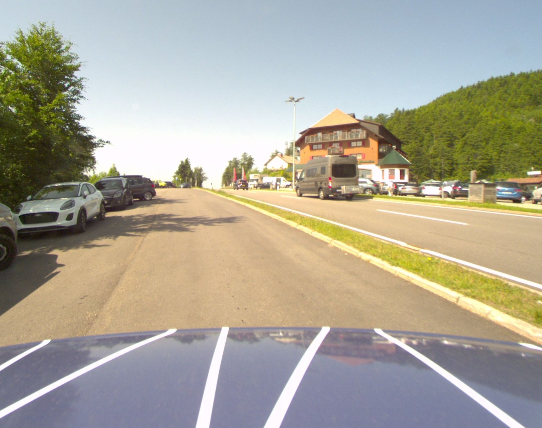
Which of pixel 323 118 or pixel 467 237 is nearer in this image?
pixel 467 237

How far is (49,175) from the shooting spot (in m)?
14.1

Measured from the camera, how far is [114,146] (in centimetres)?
1674

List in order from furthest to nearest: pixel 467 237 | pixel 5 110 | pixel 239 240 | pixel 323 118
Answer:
pixel 323 118 → pixel 5 110 → pixel 467 237 → pixel 239 240

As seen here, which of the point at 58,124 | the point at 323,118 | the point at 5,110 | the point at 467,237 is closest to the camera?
the point at 467,237

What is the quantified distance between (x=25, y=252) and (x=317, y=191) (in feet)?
52.1

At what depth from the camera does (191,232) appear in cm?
853

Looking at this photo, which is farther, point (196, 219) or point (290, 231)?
point (196, 219)

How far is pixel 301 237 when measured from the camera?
810 centimetres

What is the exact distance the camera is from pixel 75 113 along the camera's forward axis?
1565cm

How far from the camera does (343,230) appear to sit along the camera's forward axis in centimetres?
898

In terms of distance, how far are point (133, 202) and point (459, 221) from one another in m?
15.5

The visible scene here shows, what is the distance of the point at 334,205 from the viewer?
1644 centimetres

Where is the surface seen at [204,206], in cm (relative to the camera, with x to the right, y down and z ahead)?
(-370, -41, 1579)

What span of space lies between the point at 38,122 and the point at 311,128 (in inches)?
2656

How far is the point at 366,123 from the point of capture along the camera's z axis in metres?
70.1

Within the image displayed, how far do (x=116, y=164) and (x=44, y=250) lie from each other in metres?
54.5

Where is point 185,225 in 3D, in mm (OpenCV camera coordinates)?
(-2925, 375, 9833)

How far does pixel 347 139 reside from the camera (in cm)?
7155

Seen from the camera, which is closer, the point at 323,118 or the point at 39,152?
the point at 39,152

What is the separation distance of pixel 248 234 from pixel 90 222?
17.6ft

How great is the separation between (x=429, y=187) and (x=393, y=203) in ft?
50.2

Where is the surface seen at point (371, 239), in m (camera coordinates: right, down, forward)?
(2.34, 0.56, 7.82)
